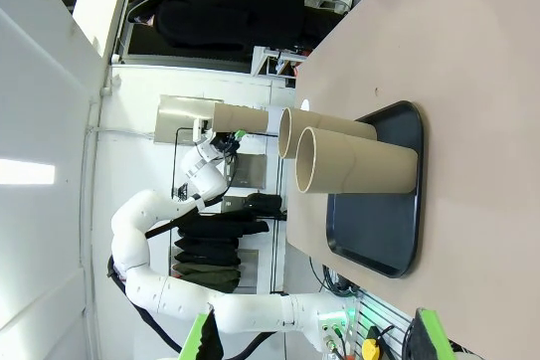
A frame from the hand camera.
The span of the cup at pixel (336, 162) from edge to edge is 2.8in.
